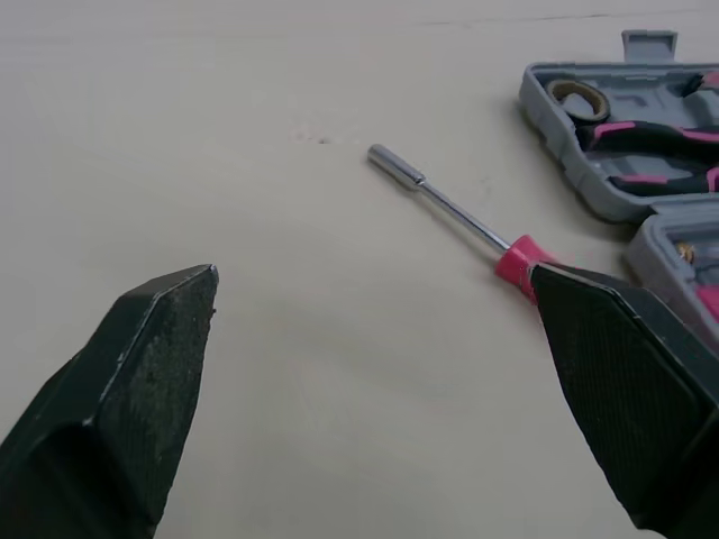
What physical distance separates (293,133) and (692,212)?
0.189 m

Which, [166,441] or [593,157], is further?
[593,157]

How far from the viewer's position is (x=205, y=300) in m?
0.092

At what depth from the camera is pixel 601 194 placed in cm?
20.8

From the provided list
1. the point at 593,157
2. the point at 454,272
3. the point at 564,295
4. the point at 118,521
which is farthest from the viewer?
the point at 593,157

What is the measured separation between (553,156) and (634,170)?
3.9cm

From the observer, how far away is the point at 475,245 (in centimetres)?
19.1

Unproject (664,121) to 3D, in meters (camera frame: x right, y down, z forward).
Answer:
(0.172, -0.083, 0.248)

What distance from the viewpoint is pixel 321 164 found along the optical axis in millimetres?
211

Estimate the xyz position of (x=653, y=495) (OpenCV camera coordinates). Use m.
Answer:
(0.042, 0.033, 0.063)

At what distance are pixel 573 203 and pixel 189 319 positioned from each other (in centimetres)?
19.0

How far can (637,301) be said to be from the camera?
0.068 m

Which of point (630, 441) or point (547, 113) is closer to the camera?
point (630, 441)

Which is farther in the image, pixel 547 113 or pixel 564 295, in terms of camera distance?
pixel 547 113

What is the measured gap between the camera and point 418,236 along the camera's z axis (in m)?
0.191

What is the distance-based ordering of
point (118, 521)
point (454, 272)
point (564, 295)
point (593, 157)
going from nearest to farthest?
point (118, 521)
point (564, 295)
point (454, 272)
point (593, 157)

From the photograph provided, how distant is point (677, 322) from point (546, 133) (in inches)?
7.74

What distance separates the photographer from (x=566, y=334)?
84mm

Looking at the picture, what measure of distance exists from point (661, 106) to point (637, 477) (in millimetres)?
268

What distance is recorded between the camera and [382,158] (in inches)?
8.41

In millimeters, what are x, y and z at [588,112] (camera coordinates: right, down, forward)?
(124, -85, 239)

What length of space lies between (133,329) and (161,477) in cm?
2.5

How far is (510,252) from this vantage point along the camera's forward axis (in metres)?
0.182
